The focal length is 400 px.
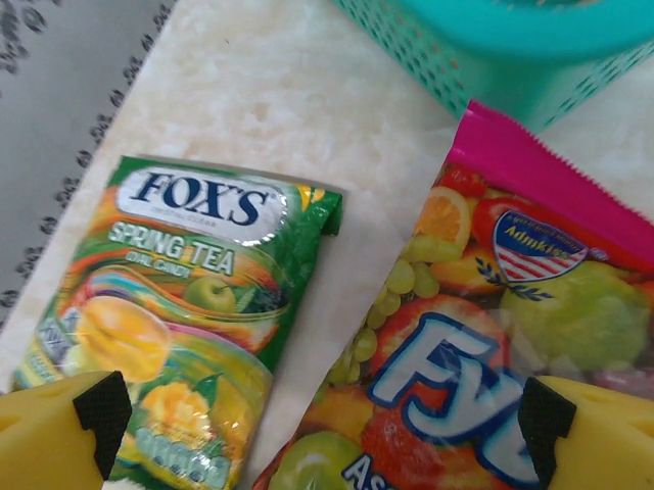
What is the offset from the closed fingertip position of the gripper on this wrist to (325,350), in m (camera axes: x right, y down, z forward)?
(0.002, 0.012, 0.086)

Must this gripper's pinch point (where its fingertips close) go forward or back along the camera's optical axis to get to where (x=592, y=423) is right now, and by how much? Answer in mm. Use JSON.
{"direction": "back", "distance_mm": 23}

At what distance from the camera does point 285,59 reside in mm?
247

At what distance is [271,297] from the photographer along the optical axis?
0.176 m

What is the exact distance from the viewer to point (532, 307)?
0.120 metres

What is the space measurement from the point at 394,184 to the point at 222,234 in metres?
0.087

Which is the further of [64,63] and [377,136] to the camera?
[64,63]

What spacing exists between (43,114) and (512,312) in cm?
32.2

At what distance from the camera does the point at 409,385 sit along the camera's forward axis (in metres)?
0.122

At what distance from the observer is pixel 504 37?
93 mm

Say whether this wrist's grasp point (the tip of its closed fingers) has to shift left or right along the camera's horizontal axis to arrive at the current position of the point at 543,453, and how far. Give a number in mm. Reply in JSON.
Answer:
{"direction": "right", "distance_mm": 47}

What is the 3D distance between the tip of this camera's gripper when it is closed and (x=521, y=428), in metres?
0.047

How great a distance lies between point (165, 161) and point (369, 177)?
128mm

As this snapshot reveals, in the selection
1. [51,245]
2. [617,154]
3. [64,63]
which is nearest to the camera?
[617,154]

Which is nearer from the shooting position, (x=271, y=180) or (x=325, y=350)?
(x=325, y=350)

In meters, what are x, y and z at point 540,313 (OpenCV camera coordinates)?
(0.065, 0.019, 0.118)

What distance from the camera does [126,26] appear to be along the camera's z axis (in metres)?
0.325

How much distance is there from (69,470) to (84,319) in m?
0.127

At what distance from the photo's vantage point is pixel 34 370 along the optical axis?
189 millimetres

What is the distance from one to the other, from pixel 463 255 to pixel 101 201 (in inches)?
7.46

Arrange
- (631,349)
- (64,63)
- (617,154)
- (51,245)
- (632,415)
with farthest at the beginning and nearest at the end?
(64,63), (51,245), (617,154), (631,349), (632,415)

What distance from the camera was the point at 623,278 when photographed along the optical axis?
12.2cm

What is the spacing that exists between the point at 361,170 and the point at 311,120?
46 millimetres

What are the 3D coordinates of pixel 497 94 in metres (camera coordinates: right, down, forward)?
(0.062, -0.054, 0.140)

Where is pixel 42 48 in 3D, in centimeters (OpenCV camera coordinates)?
(-19.0, -13.7, 27.2)

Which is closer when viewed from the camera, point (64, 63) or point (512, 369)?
point (512, 369)

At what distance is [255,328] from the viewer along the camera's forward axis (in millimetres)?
171
